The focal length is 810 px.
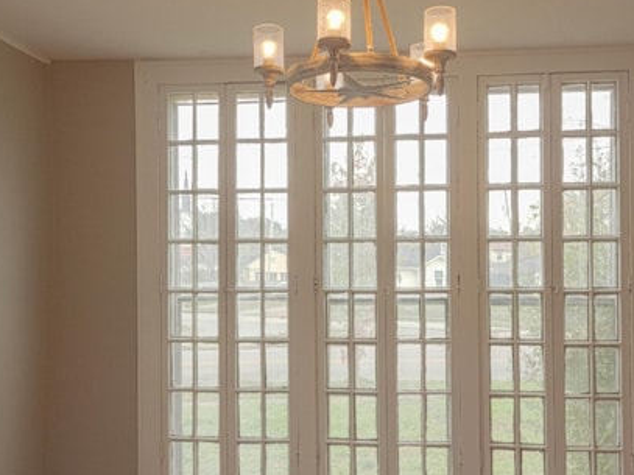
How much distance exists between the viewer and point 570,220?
436 centimetres

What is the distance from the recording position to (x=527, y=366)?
4.36 metres

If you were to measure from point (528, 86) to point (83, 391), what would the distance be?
3072 mm

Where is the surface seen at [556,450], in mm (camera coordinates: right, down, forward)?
(1302, 1159, 4289)

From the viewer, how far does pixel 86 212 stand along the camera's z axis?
187 inches

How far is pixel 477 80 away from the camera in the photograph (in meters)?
4.47

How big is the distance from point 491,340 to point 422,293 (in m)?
0.46

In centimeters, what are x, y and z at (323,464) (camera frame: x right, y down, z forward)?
(4, 128, 451)

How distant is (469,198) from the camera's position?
14.5 feet

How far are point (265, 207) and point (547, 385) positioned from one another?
1.85m

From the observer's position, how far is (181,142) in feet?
15.4

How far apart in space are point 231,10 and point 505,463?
9.10 ft

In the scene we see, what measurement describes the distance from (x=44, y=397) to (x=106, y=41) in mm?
2052

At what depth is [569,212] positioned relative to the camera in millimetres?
4361

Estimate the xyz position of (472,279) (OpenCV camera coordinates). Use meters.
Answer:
(0.86, 0.23, 4.41)

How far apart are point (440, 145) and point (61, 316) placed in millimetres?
2392

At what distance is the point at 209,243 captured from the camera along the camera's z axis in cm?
466

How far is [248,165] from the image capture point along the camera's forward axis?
4.65 metres
